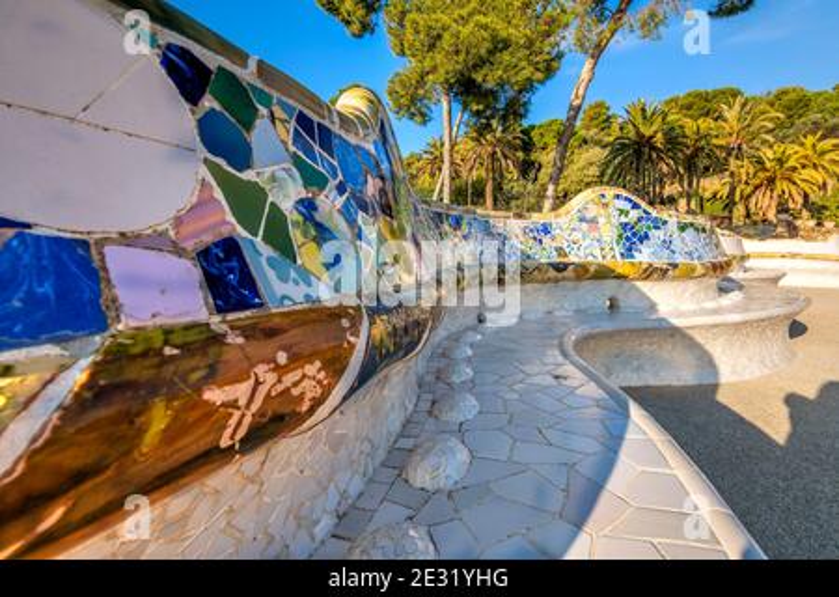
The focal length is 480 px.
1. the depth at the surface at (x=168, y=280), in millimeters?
442 mm or so.
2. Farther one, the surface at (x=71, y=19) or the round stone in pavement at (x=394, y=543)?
The round stone in pavement at (x=394, y=543) is further.
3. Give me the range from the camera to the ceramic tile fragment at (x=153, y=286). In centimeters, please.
The camera is 43.5 cm from the ceramic tile fragment at (x=153, y=286).
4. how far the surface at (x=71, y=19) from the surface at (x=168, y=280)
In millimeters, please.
249 mm or so.
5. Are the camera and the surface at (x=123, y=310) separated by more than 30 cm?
Yes.
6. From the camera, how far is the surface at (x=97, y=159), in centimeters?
Approximately 42.8 cm.
